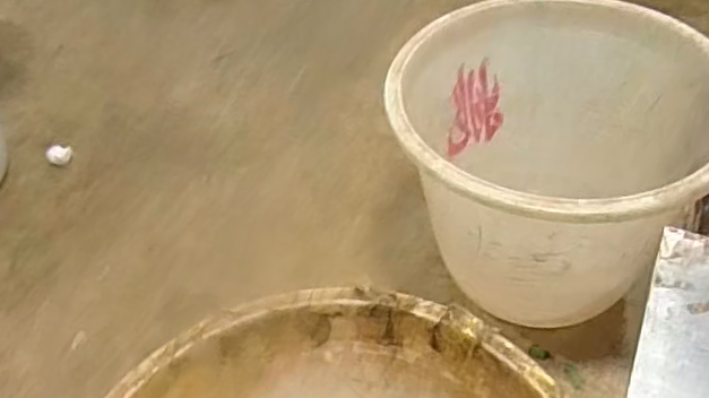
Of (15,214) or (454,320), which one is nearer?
(454,320)

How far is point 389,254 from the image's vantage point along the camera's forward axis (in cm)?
184.4

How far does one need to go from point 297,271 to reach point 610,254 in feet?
2.69

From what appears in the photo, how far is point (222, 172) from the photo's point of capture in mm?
2207

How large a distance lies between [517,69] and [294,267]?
2.541 feet

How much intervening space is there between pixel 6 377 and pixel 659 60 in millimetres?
1713

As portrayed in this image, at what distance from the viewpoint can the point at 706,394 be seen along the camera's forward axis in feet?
2.36

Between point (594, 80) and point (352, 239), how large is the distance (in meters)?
0.74

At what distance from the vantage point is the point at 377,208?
1998mm

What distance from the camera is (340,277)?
1825 mm

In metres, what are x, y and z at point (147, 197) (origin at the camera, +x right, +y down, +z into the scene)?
(-0.631, -0.005, 2.139)

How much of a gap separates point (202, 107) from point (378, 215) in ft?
2.76

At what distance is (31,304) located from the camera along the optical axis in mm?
1888

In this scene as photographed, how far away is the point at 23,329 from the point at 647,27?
1703 millimetres

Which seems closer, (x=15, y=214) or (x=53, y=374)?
(x=53, y=374)

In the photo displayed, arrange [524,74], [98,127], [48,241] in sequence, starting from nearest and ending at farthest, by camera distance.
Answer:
[524,74] < [48,241] < [98,127]

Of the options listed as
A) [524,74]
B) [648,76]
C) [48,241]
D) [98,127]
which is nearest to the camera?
[648,76]

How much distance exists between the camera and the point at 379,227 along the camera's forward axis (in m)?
1.94

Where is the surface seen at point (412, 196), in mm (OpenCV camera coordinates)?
(165, -8, 2003)

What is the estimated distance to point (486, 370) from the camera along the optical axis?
1.03 m

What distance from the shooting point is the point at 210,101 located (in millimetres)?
2466

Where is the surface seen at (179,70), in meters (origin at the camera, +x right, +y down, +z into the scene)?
(-0.647, -0.474, 2.585)

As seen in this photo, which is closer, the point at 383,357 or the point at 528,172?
the point at 383,357
